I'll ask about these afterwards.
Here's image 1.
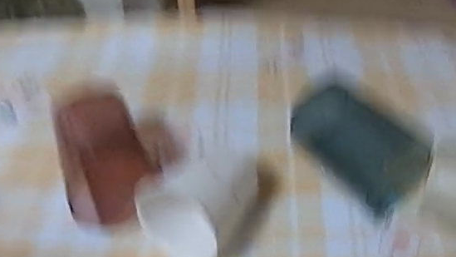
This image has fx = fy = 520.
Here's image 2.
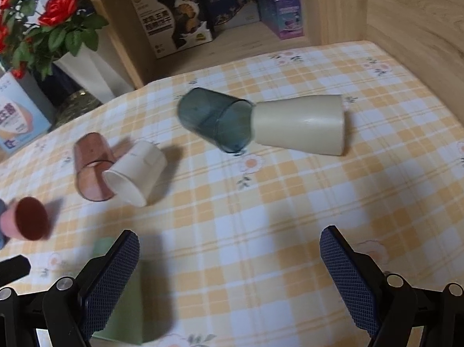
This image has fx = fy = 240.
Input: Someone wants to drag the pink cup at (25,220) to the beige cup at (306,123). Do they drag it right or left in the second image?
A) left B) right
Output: B
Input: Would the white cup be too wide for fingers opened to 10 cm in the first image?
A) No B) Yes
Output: A
